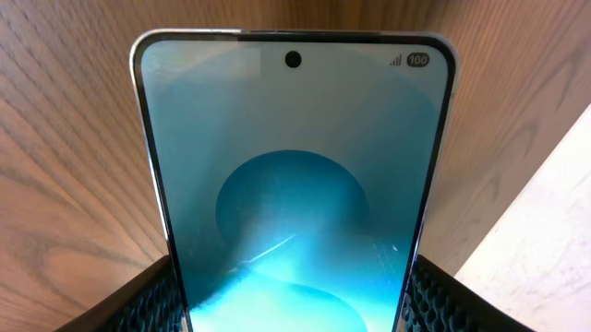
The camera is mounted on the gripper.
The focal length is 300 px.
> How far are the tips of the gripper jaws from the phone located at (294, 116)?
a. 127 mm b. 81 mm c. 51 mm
c. 51 mm
